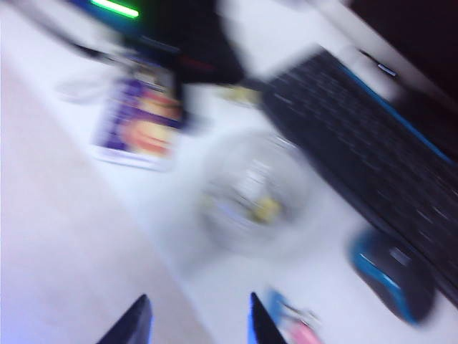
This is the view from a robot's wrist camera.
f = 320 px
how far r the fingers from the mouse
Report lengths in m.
0.259
